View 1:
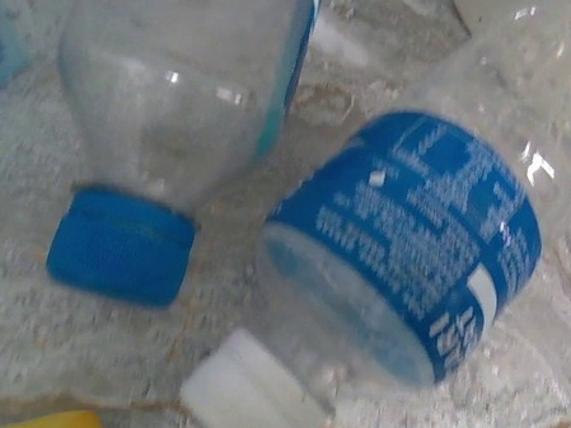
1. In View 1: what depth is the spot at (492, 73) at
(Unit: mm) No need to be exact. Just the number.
137
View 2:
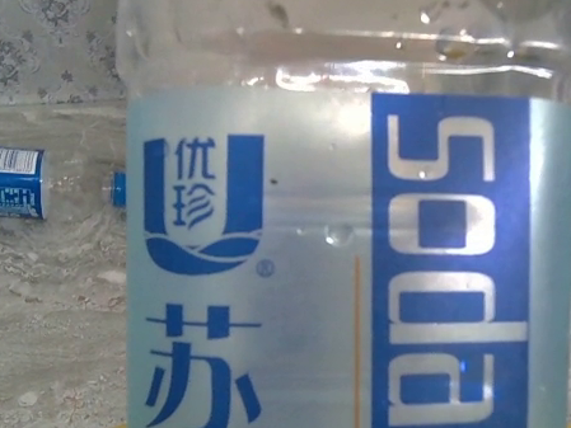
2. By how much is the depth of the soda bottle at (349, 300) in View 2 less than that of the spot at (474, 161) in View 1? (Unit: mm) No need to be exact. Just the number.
63
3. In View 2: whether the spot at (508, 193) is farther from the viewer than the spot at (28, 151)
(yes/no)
No.
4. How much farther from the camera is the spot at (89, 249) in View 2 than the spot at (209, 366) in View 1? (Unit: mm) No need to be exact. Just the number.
321
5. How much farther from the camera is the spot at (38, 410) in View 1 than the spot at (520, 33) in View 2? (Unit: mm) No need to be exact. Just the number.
84
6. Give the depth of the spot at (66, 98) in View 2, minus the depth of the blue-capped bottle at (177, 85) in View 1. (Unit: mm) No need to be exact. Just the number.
492
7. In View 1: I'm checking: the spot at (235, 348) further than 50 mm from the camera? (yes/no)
Yes.
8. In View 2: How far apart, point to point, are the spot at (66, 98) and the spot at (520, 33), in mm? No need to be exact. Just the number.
630
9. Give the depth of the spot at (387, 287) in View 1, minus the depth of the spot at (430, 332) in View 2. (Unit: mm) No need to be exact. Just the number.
53
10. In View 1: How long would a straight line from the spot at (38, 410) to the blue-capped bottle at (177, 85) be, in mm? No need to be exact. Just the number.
95
